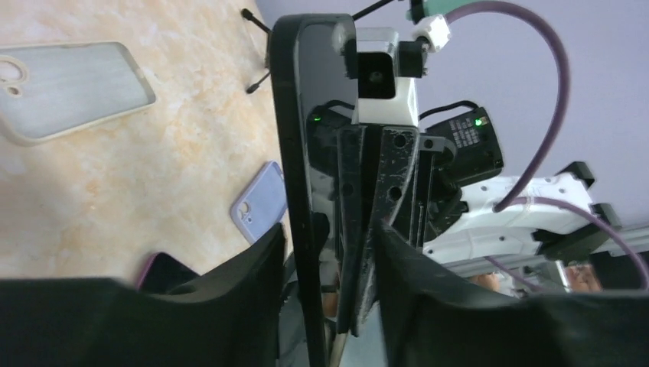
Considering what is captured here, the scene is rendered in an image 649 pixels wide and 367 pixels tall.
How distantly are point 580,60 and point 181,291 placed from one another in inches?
31.13

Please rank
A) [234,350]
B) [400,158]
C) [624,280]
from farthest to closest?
[624,280], [400,158], [234,350]

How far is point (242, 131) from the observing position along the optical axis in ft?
1.691

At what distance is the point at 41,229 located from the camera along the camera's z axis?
0.816ft

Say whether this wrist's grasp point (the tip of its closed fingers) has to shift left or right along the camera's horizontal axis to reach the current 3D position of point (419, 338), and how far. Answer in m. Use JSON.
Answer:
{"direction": "right", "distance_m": 0.020}

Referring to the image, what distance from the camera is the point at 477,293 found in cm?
7.2

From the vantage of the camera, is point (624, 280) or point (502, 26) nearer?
point (502, 26)

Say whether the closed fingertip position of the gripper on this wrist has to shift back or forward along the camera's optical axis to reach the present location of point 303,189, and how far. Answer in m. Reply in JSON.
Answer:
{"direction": "back", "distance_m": 0.047}

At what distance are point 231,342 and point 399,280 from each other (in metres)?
0.048

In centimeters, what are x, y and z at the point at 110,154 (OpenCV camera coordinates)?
(-21.1, -2.8, 31.5)

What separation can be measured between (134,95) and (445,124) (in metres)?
0.326

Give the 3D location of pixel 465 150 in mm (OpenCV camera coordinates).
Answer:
(111, -27, 270)

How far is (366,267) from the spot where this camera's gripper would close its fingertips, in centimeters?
4.3

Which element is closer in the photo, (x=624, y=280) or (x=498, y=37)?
(x=498, y=37)

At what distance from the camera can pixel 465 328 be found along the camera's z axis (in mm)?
49

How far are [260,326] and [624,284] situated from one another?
40.14 inches

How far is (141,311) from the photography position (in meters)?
0.042

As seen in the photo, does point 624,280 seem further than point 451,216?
Yes

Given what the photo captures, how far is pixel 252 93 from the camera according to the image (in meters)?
0.578

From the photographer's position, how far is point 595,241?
40.6 cm

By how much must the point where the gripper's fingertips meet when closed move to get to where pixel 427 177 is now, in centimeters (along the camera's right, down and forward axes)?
(6.7, -2.4, 8.0)

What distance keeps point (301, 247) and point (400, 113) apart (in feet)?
0.474

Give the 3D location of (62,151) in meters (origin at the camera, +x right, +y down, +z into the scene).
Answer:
(-0.228, -0.027, 0.278)

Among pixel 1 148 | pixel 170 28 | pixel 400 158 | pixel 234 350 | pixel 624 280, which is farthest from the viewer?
pixel 624 280

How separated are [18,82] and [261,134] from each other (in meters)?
0.325

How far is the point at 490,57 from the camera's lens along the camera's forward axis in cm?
66.4

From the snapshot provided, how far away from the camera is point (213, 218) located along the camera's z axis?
406 millimetres
